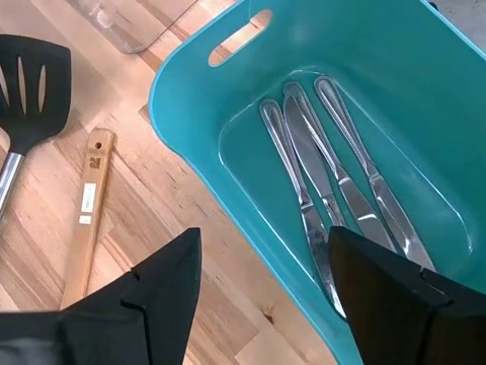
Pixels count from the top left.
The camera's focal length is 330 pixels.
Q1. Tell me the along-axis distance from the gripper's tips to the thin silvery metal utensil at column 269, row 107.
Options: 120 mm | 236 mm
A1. 236 mm

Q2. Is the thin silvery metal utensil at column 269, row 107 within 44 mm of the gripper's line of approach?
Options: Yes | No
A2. Yes

